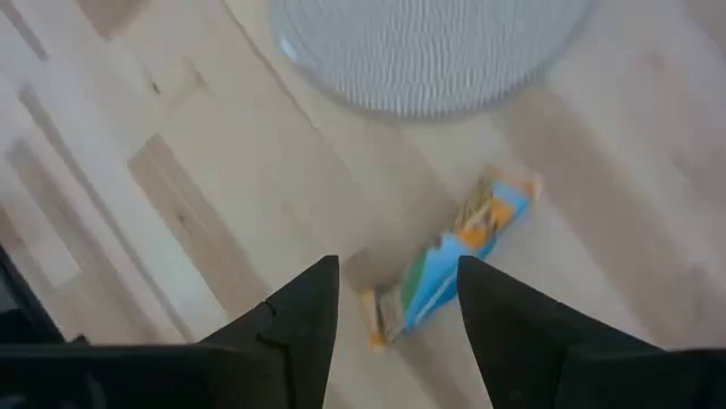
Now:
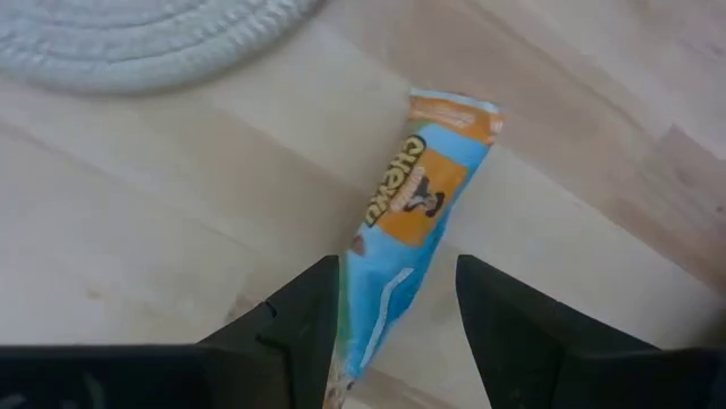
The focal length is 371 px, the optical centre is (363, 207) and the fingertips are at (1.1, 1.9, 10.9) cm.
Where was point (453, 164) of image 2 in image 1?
[507, 205]
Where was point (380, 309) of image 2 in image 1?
[437, 291]
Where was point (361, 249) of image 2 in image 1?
[439, 244]
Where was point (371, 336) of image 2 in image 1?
[424, 306]
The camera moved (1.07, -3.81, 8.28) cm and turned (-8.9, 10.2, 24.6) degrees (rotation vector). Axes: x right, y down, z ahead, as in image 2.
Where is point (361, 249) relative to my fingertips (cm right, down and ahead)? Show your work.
Same point in image 1: (439, 244)
Lens distortion: small
With the camera's turn undone = (439, 244) rotated by (8.9, -10.2, -24.6) degrees = (370, 167)
Disparity in y = 167 − 249 = -82 px
Pixels from centre = 167 − 207 = -40 px
Depth = (focal length × move down − pixels from centre × move ahead) / disparity = (371 × (-3.81) − (-40) × 8.28) / (-82) = (-1413.51 − (-331.2)) / (-82) = -1082.31 / (-82) = 13.2 cm
Right of the camera = (x − centre x) × depth / focal length = (361 − 363) × 13.2 / 371 = -0.1 cm
Down from the camera = (y − centre y) × depth / focal length = (249 − 207) × 13.2 / 371 = 1.5 cm
From the fingertips = (right, down, depth) − fingertips = (-0.1, 1.5, 13.2) − (1.1, 1.9, 10.9) = (-1.2, -0.4, 2.3) cm
Between the fingers? no
